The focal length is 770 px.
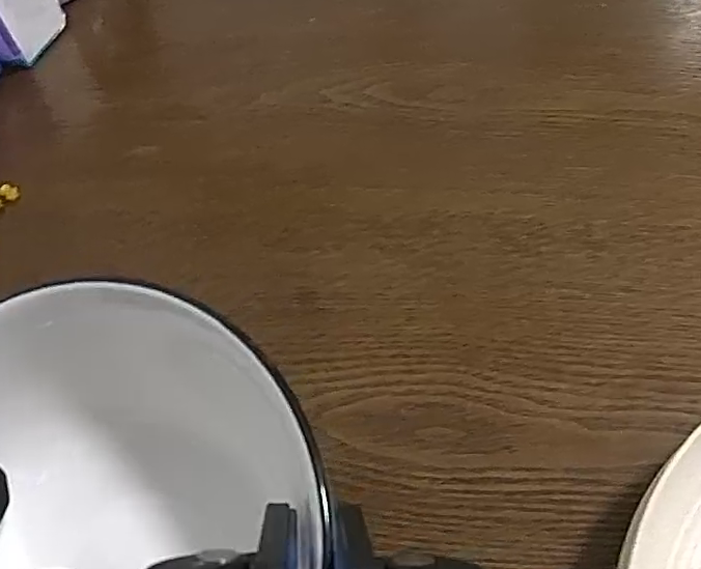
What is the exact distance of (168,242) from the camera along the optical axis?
41.7 cm

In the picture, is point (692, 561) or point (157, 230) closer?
point (692, 561)

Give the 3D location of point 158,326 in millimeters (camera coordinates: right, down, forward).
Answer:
(-38, 8, 150)

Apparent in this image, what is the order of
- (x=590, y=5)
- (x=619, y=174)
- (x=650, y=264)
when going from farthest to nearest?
(x=590, y=5)
(x=619, y=174)
(x=650, y=264)

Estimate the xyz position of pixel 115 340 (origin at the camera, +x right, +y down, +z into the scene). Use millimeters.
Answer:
(-49, 11, 156)

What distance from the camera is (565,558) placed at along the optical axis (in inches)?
11.41

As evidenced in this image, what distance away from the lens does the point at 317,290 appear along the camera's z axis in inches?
15.12

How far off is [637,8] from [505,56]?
11.8cm

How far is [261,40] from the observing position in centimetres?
51.8

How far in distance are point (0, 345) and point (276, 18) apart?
0.432 metres

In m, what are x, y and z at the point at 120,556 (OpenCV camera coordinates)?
(-0.052, 0.061, 0.162)

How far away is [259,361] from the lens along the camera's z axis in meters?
0.135

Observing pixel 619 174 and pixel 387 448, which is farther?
pixel 619 174

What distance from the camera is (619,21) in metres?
0.490

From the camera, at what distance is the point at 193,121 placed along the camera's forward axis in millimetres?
474

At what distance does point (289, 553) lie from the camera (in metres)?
0.106

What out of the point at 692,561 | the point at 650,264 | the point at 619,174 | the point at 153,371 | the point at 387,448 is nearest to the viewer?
the point at 153,371

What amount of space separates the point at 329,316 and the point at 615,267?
0.145 meters

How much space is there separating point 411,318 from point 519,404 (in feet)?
0.222

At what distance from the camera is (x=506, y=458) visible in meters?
0.319

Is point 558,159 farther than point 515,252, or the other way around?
point 558,159

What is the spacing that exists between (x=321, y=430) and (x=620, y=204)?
198mm

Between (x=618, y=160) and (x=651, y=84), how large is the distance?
0.251ft
